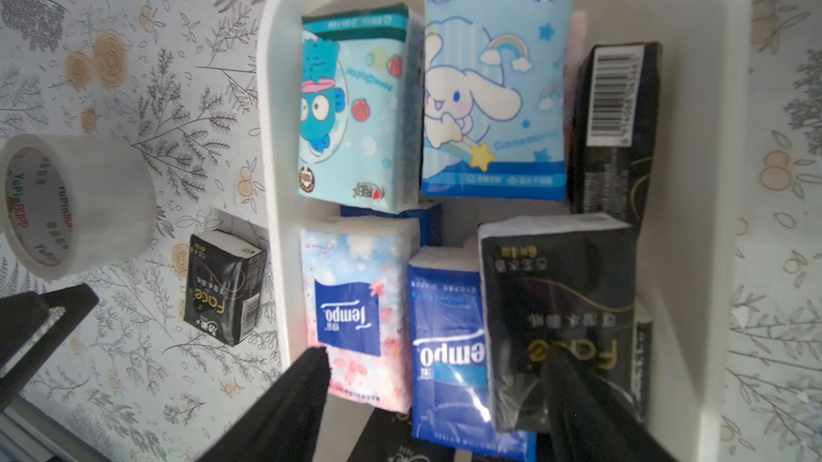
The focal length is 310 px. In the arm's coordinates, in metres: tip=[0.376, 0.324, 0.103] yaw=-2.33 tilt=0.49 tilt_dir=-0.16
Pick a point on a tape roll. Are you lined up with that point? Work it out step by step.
Tape roll: at (109, 199)
Spot straight below the gripper: (455, 326)
Gap right in the image ≈ -0.262 m
Gap up in the image ≈ 0.032 m
Image right, in the arm's axes = (cos(yaw), sin(yaw)) = (cos(-2.33), sin(-2.33)) = (-0.688, -0.725)
Image up, in the arm's axes = (-sin(yaw), cos(yaw)) = (0.725, -0.688)
Move = gap right × image right + gap up × image up = -0.262 × (-0.688, -0.725) + 0.032 × (0.725, -0.688) = (0.203, 0.168) m
Goal = tip + move = (0.376, 0.324) + (0.203, 0.168) = (0.579, 0.492) m
Distance to move = √(0.203² + 0.168²) = 0.264 m
Lined up (within 0.02 m)? 0.264 ≥ 0.02, so no
